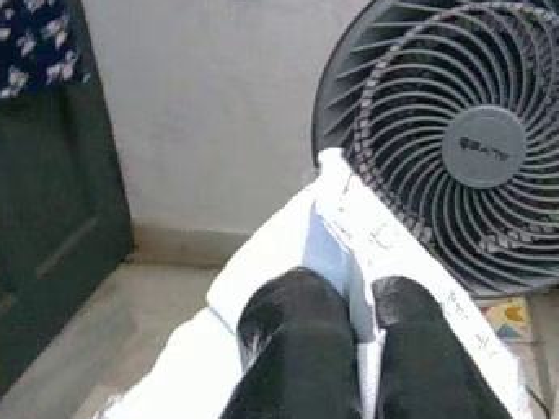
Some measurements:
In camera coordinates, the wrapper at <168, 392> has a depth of 10.4 centimetres.
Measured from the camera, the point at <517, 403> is 11.3 centimetres away.
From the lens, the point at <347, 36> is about 47.5 centimetres away.
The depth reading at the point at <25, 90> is 115.5 centimetres.
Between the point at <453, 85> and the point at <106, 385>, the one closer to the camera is the point at <453, 85>.
